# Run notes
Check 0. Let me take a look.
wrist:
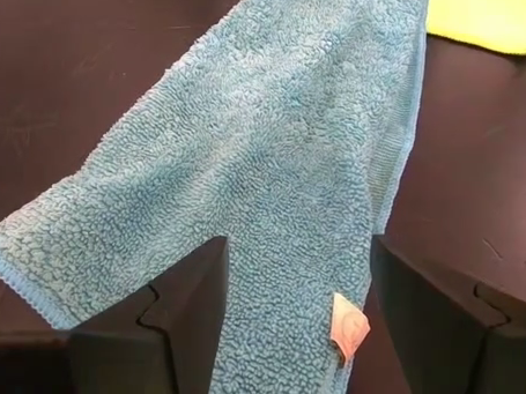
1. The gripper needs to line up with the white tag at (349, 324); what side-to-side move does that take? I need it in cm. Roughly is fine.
2 to the right
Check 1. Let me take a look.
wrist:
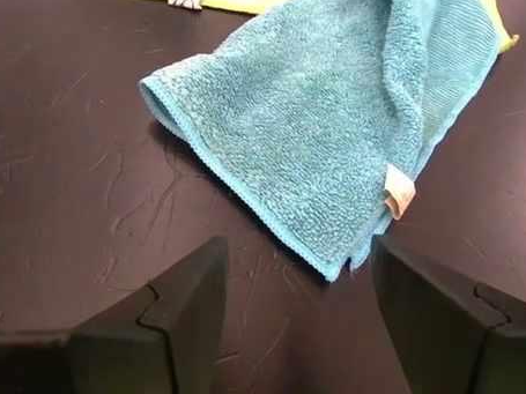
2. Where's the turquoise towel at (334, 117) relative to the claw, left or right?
right
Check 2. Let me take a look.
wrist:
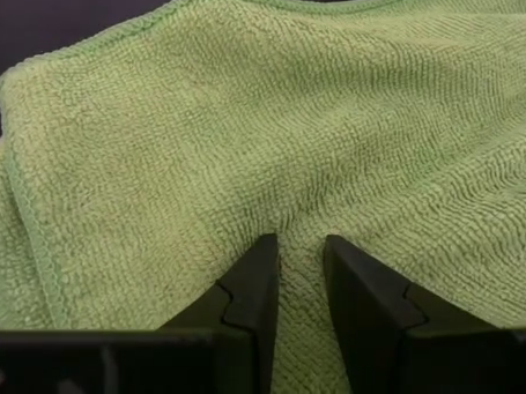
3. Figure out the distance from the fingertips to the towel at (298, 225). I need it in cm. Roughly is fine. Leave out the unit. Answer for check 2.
1
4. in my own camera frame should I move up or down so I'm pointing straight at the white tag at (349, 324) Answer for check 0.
down
